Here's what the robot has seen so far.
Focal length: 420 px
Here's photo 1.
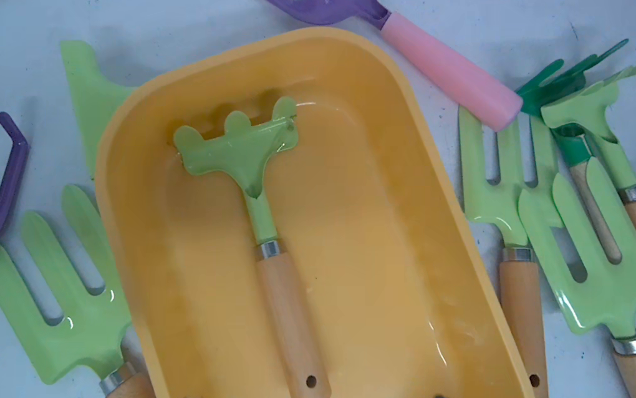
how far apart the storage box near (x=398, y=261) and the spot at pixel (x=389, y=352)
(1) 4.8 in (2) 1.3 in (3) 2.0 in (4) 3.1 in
3
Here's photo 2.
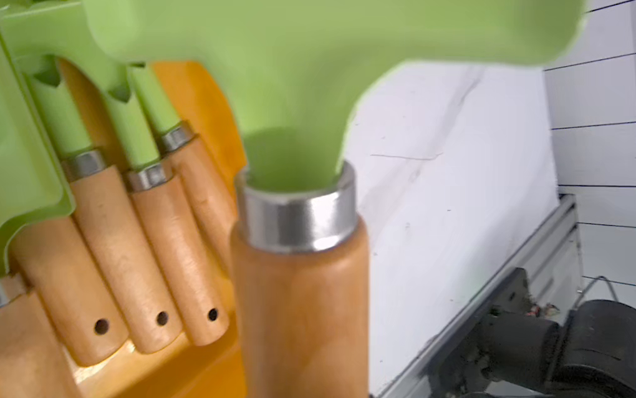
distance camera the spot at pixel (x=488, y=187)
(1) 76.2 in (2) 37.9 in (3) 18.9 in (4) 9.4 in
3
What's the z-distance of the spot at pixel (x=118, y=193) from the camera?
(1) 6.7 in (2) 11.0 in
1
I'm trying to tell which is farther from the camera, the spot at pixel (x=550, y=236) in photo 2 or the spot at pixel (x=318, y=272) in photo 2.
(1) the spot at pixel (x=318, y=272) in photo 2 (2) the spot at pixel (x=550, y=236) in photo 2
2
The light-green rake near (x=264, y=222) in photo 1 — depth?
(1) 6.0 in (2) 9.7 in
2
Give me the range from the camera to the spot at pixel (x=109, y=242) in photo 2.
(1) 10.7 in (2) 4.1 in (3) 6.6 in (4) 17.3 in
3
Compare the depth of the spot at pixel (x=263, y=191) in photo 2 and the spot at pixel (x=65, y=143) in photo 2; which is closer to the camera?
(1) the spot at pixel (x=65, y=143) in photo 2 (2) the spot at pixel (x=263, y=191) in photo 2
2
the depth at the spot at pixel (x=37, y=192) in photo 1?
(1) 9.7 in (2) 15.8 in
1
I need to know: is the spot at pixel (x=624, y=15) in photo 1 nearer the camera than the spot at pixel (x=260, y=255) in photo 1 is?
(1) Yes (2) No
2
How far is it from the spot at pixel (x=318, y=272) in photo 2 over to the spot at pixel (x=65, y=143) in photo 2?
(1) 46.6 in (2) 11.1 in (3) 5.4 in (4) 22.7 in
3
